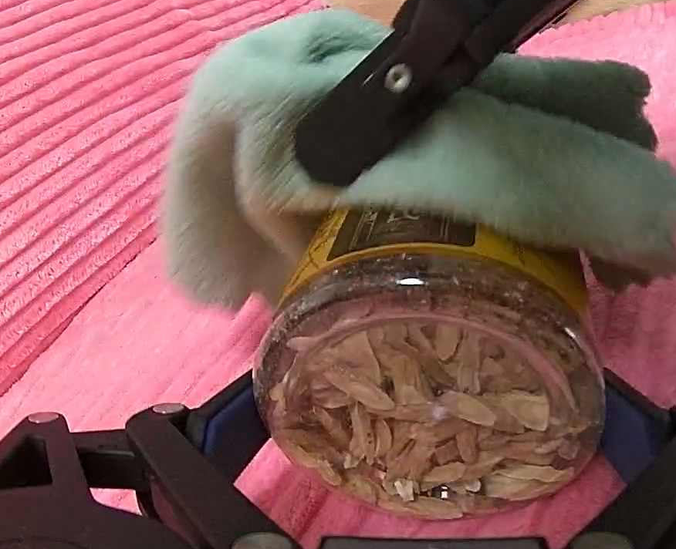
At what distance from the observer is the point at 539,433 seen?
0.359 feet

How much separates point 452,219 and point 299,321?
3.7 centimetres

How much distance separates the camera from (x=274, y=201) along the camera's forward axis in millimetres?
131

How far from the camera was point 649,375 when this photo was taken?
5.82 inches

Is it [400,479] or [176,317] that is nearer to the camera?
[400,479]

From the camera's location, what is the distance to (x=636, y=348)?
0.16 meters

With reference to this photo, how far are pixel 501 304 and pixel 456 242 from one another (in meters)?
0.02

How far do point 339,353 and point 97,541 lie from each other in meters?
0.06

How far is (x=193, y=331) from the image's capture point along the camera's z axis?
0.33m

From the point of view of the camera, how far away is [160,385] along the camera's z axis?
28.6 cm

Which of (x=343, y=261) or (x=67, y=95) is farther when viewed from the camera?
(x=67, y=95)

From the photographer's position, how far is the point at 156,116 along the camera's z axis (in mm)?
522

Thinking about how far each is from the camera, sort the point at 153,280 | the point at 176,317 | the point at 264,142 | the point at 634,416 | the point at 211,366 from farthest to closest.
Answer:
the point at 153,280, the point at 176,317, the point at 211,366, the point at 264,142, the point at 634,416

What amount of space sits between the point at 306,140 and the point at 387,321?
1.59 inches

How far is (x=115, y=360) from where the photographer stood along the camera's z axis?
1.128 feet

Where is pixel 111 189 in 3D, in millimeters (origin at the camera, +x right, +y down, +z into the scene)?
(-198, -71, 479)

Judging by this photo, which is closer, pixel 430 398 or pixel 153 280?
pixel 430 398

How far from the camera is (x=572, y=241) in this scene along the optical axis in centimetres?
11.6

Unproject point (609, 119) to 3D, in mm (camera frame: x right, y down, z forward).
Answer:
(65, -38, 128)

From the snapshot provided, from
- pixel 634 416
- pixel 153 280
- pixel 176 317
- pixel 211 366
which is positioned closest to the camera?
pixel 634 416

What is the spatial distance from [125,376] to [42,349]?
0.15 meters

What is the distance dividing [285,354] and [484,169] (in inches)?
2.11

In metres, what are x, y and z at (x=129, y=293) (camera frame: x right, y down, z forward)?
(-0.161, 0.015, 0.430)
